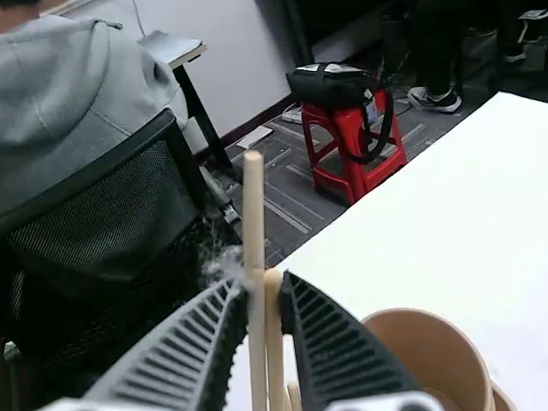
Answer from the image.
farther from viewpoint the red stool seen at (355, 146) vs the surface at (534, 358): red stool seen at (355, 146)
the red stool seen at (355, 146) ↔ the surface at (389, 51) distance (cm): 86
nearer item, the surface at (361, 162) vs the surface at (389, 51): surface at (361, 162)
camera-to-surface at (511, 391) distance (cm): 33
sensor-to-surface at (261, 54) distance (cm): 215
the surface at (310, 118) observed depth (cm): 152
